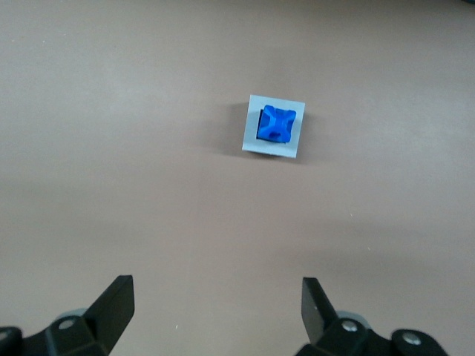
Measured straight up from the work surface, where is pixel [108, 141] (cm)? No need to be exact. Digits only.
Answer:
0
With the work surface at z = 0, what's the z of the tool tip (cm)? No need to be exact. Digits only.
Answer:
41
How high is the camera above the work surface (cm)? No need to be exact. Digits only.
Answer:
55
